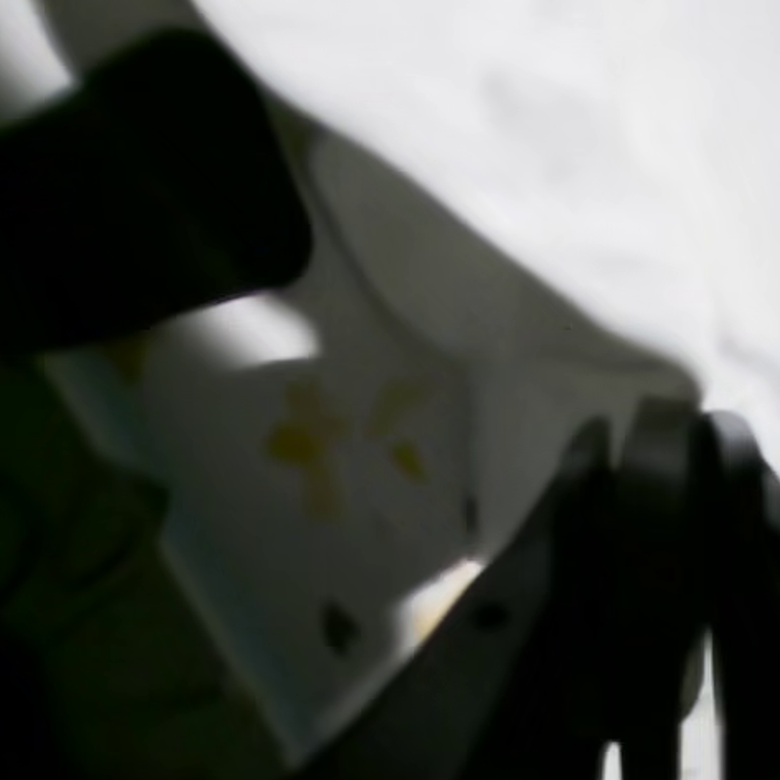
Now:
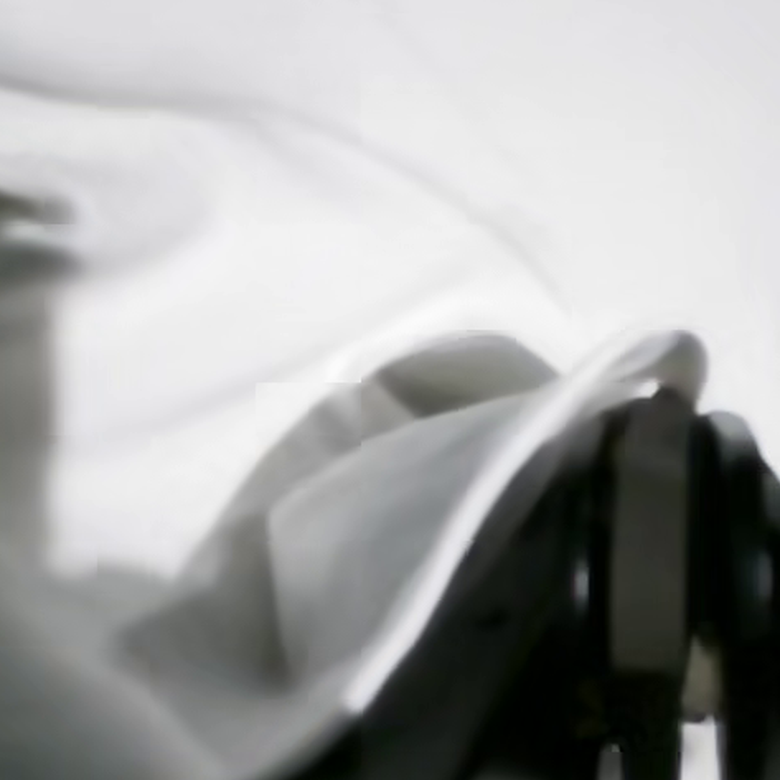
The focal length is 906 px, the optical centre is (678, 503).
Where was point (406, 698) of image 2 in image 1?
on the gripper
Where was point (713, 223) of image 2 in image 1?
out of view
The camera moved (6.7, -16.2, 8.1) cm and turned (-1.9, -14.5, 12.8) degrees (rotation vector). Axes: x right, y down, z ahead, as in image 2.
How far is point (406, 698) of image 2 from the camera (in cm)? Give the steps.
Match in image 1: it moves with the camera, so can't triangulate
Depth by eye ≈ 7.0 cm
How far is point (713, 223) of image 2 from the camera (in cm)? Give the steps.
Match in image 1: out of view, so can't triangulate
Depth by eye ≈ 20.6 cm
